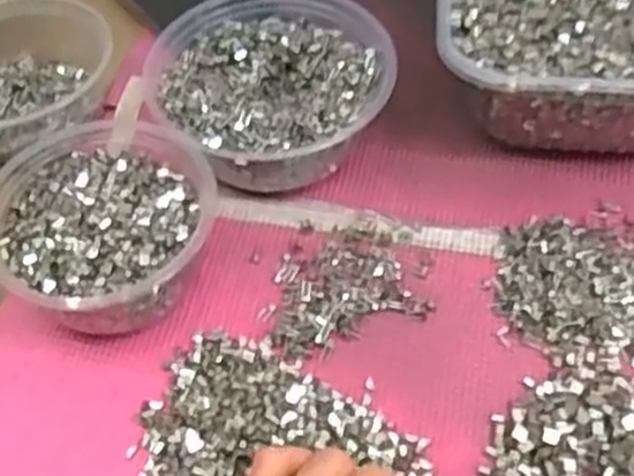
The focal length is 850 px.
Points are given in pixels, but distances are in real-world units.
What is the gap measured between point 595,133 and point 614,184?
0.04 metres

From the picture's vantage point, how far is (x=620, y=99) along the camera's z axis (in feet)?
1.42

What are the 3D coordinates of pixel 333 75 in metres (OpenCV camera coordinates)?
(0.009, -0.092, 0.488)

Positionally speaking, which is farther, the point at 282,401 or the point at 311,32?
the point at 311,32

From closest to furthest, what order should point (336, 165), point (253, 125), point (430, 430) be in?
point (430, 430), point (253, 125), point (336, 165)

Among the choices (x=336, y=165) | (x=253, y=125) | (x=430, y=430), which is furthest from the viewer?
(x=336, y=165)

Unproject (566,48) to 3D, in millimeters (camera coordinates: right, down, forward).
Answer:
(134, -102, 466)

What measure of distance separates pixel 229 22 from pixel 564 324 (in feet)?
0.85

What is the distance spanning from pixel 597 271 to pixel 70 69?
1.123 feet

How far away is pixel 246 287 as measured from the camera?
1.491 feet

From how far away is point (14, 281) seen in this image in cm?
39.9

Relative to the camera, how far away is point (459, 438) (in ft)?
1.30

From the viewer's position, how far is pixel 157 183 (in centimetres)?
43.5

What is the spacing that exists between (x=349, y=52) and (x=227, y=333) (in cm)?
17.8

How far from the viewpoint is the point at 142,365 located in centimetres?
42.4

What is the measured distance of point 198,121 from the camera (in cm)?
45.1

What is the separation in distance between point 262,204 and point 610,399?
0.21 m

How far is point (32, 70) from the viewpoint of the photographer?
53.9cm

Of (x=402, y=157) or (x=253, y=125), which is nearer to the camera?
(x=253, y=125)

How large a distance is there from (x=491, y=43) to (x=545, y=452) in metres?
0.22

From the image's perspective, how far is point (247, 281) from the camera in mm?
456

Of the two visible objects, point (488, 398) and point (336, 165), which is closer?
point (488, 398)

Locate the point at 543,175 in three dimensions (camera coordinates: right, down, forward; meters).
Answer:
(0.129, -0.035, 0.490)
